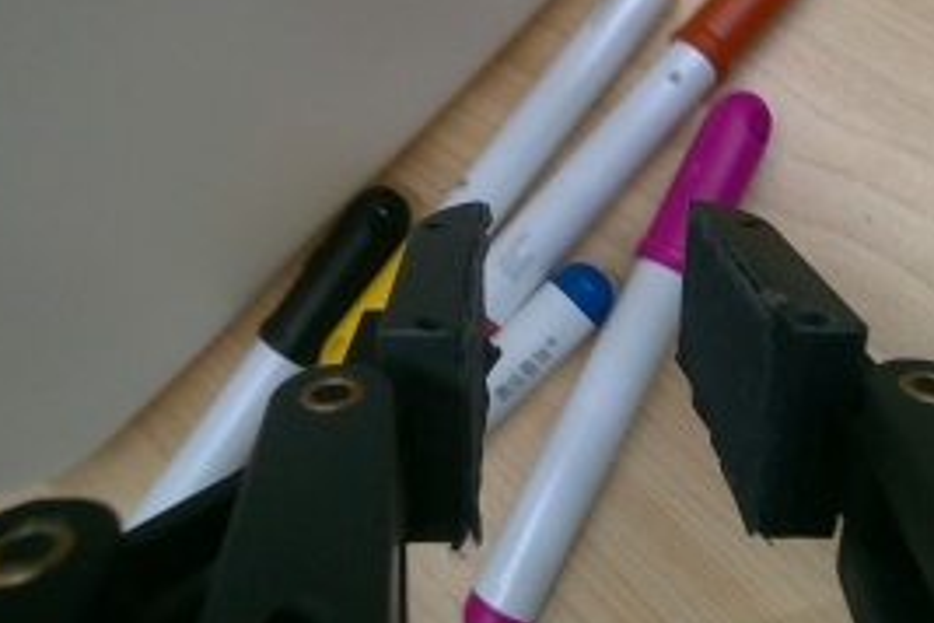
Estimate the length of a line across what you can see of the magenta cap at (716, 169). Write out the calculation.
True size ~ 4.4 cm
Edges: (668, 263), (755, 95)
Size in the image = sqrt((755 - 668)**2 + (263 - 95)**2) = 189 px
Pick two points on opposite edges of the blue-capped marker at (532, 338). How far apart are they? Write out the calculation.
True size ~ 1.3 cm
Edges: (514, 320), (556, 362)
Size in the image = sqrt((556 - 514)**2 + (362 - 320)**2) = 59 px
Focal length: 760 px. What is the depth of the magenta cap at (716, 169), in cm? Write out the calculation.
Distance from the camera = focal length * true size / size in the image = 760 * 4.4 / 189 = 17.7 cm
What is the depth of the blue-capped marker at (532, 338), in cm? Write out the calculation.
Distance from the camera = focal length * true size / size in the image = 760 * 1.3 / 59 = 16.7 cm
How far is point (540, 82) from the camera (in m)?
0.19
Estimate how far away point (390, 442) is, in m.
0.06
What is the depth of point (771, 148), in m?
0.18
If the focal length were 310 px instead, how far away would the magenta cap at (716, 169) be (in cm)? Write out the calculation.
Distance from the camera = focal length * true size / size in the image = 310 * 4.4 / 189 = 7.2 cm
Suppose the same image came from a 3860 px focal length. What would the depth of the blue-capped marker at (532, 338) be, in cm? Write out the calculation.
Distance from the camera = focal length * true size / size in the image = 3860 * 1.3 / 59 = 85.1 cm
